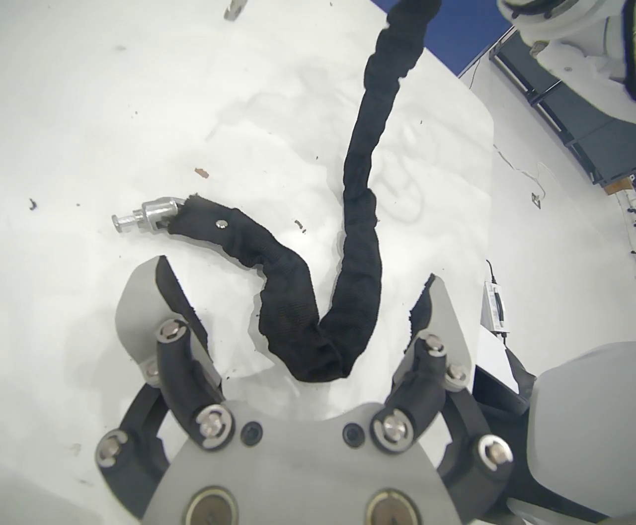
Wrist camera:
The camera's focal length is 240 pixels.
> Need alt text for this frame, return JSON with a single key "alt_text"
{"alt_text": "Wrist camera view of a robot gripper above a white surface with a bent black fabric-covered chain or hose lying on it"}
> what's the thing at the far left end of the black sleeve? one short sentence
It's a silvery metal fitting with a pin-like tip.
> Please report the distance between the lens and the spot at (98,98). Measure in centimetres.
About 15.7 centimeters.
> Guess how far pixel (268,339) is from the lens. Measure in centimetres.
Somewhere near 14.4 centimeters.
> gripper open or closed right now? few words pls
Open, jaws apart
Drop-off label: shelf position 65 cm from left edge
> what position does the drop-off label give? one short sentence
The label gives 65 cm from the left edge.
